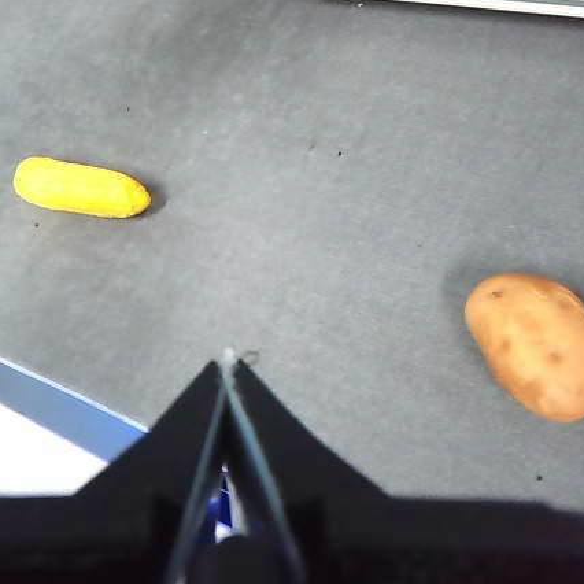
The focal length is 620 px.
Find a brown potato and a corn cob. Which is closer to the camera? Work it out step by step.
Brown potato: at (540, 344), depth: about 33.8 cm
Corn cob: at (82, 188), depth: about 51.3 cm
Comparison: 33.8 < 51.3
Closer to the camera: brown potato
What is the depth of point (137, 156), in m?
0.561
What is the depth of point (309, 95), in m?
0.528
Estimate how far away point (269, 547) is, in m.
0.083
